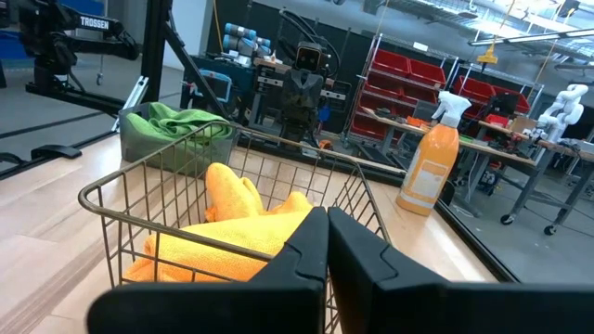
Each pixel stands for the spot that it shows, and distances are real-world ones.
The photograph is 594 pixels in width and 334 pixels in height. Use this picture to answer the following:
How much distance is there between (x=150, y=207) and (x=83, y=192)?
0.798 ft

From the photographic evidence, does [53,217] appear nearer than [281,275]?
No

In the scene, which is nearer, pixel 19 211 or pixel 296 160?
pixel 19 211

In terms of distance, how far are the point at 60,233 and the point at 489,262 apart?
1.965 feet

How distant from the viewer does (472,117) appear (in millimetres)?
3748

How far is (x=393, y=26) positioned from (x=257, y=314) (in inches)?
192.27

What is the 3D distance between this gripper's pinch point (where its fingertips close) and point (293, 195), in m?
0.270

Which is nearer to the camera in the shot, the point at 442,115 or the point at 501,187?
the point at 442,115

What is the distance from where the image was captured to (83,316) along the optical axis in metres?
0.239

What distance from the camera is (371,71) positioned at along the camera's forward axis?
12.837 feet

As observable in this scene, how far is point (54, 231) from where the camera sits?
0.315 meters

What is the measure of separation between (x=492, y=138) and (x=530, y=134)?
2.135 feet

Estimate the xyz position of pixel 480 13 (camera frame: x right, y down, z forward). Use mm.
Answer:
(2477, -2122, 4068)

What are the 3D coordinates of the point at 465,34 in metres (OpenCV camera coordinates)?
(2.387, -1.921, 4.276)

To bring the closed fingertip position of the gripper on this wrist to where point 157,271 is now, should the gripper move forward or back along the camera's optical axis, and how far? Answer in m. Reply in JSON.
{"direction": "forward", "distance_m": 0.093}

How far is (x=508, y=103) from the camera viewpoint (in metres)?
3.619

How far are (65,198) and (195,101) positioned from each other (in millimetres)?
2251

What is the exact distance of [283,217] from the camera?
0.286 meters

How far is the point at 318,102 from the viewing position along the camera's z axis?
0.563 m

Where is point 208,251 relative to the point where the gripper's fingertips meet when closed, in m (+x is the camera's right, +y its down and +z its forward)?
(-0.076, 0.042, 0.108)

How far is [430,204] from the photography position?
620 millimetres

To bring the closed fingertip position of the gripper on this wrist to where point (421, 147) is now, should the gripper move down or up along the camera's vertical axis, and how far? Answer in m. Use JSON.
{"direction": "up", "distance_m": 0.063}

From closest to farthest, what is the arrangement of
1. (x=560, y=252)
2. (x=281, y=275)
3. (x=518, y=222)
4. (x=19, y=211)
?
(x=281, y=275)
(x=19, y=211)
(x=560, y=252)
(x=518, y=222)

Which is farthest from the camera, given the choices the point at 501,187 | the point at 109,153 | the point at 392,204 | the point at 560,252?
the point at 501,187

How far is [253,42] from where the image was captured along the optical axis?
249.8 centimetres

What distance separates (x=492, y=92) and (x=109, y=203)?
175.55 inches

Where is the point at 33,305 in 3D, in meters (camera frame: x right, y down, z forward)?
(-0.211, 0.109, 0.237)
